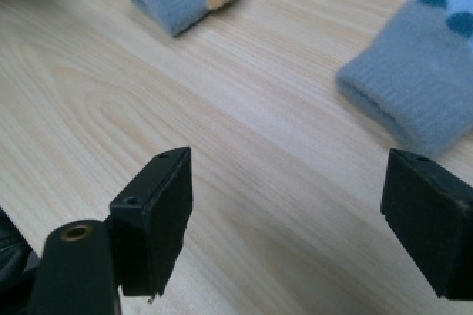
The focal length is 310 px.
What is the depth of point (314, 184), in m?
0.132
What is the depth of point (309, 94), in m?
0.153
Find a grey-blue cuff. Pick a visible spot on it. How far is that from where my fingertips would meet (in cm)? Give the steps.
Where the fingertips would meet: pixel (281, 162), depth ≈ 11.2 cm
Grey-blue cuff: pixel (418, 83), depth ≈ 12.9 cm
Ahead = object depth - fingertip depth = 12.9 - 11.2 = 1.7 cm
Right of the fingertips ≈ 5.9 cm
Down from the fingertips ≈ -3.2 cm
Straight-line distance = sqrt(ahead^2 + right^2 + down^2) = sqrt(1.7^2 + 5.9^2 + (-3.2)^2) = 6.9 cm
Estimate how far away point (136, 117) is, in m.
0.165
